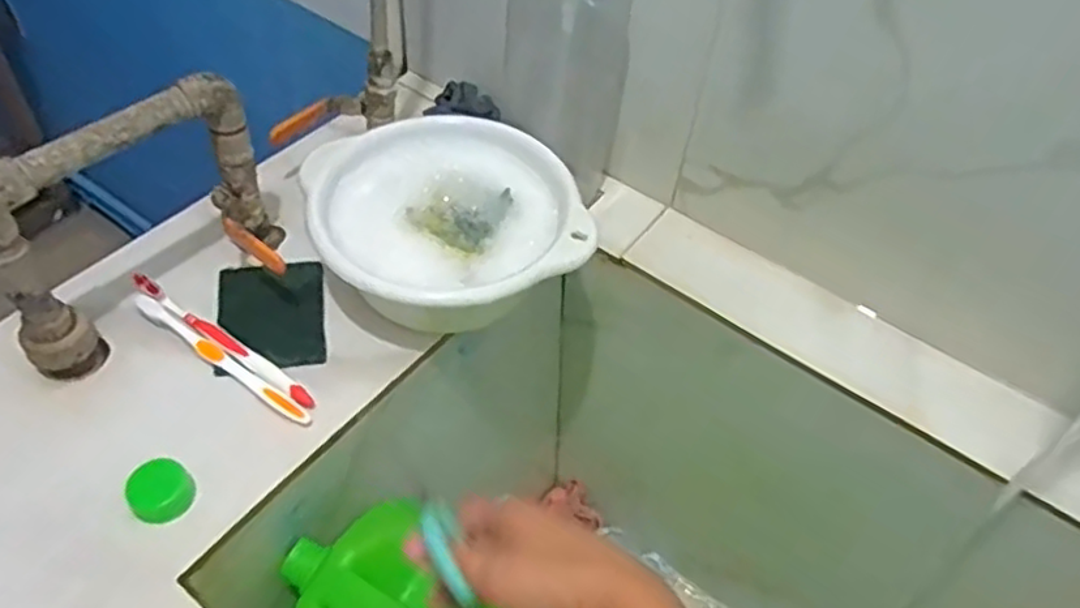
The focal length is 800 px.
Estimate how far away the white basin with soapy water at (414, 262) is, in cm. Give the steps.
Edge pixels: (306, 227), (596, 227)
Actual span ≈ 23.2 cm
Span in the image = 596 - 306 = 290 px
Distance = focal length × actual span / span in the image = 800 × 23.2 / 290 = 64.0 cm
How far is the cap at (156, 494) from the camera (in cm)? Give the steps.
Edge pixels: (123, 490), (196, 490)
Actual span ≈ 4.7 cm
Span in the image = 196 - 123 = 73 px
Distance = focal length × actual span / span in the image = 800 × 4.7 / 73 = 51.5 cm
